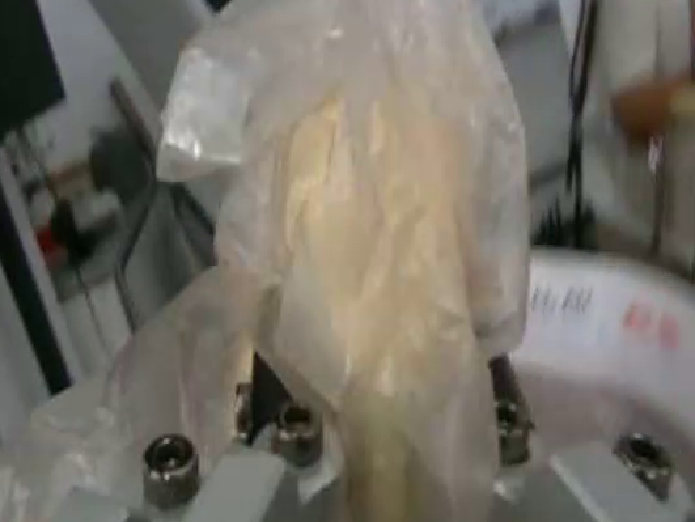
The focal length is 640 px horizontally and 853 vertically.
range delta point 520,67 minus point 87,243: 1.04 metres
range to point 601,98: 1.89 metres
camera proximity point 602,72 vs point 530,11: point 602,72
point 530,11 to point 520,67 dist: 0.24 metres
